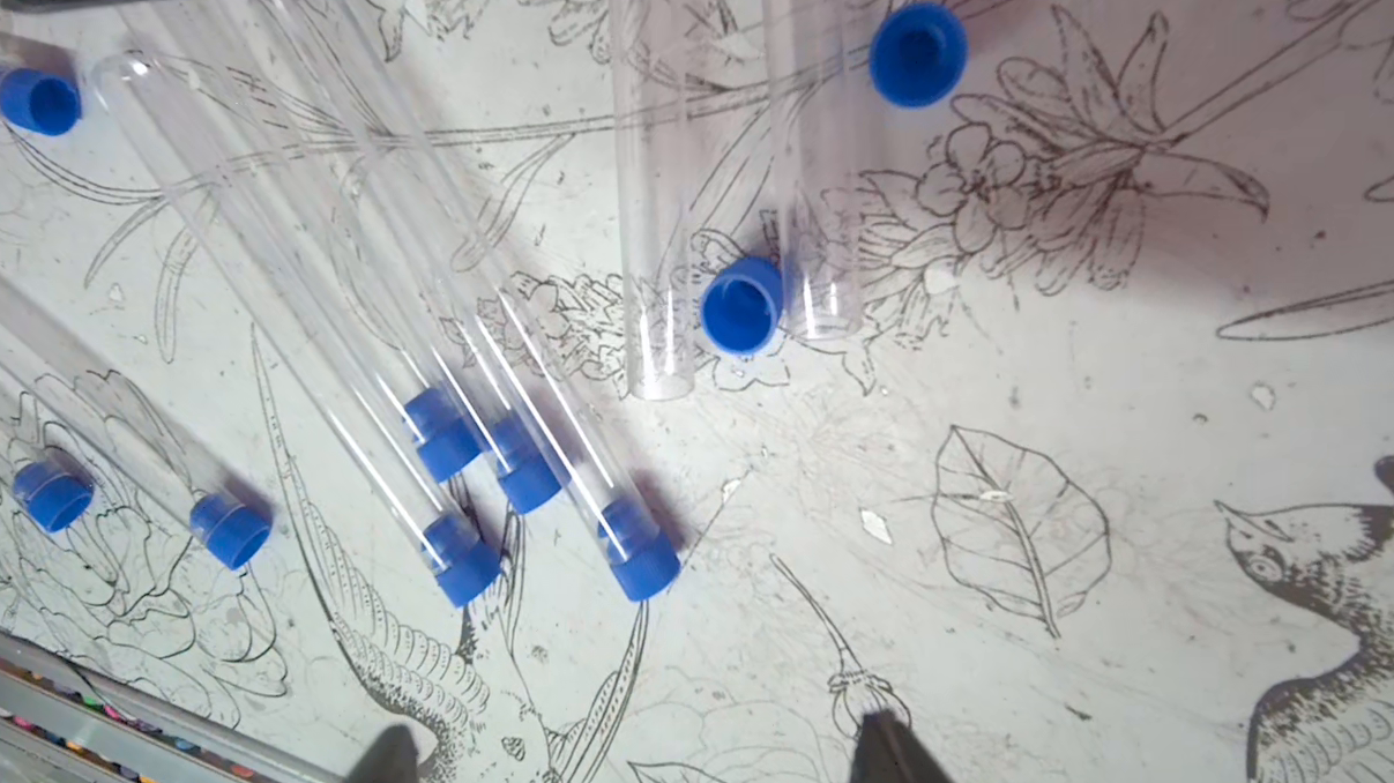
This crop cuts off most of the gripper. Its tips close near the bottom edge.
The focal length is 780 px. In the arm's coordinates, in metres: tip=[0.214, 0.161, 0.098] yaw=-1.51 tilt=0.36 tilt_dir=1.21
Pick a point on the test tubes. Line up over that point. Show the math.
Test tubes: pixel (292, 322)
Where the gripper would land: (778, 440)
Error right in the image ≈ -0.134 m
Error up in the image ≈ 0.011 m
Image right, in the arm's axes = (cos(yaw), sin(yaw)) = (cos(-1.51), sin(-1.51)) = (0.061, -0.998)
Image up, in the arm's axes = (-sin(yaw), cos(yaw)) = (0.998, 0.061)
Move = error right × image right + error up × image up = -0.134 × (0.061, -0.998) + 0.011 × (0.998, 0.061) = (0.003, 0.134) m
Target = tip + move = (0.214, 0.161) + (0.003, 0.134) = (0.217, 0.295) m
Length of the move = √(0.003² + 0.134²) = 0.134 m
Lined up to begin with (within 0.02 m)? 0.134 ≥ 0.02, so no
